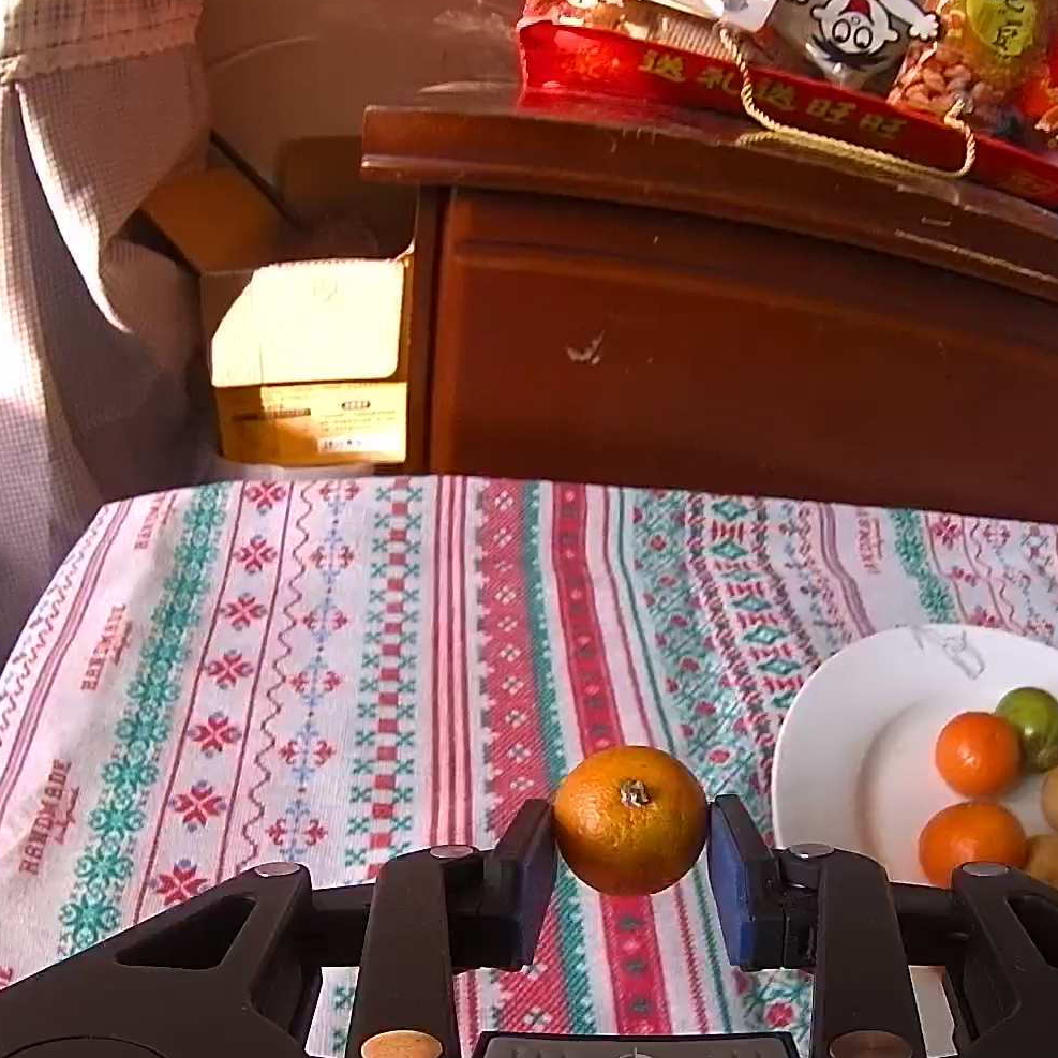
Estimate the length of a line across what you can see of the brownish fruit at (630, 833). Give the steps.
True span ~ 2.6 cm
Edges: (630, 746), (630, 895)
Span in pixels = 895 - 746 = 149 px
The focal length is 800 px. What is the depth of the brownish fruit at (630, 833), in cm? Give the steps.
Distance from the camera = focal length * true span / span in pixels = 800 * 2.6 / 149 = 14.0 cm
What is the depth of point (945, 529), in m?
0.38
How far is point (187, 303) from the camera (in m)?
0.39
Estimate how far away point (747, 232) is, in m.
0.29
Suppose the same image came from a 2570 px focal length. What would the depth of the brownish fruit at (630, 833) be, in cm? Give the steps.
Distance from the camera = focal length * true span / span in pixels = 2570 * 2.6 / 149 = 44.8 cm
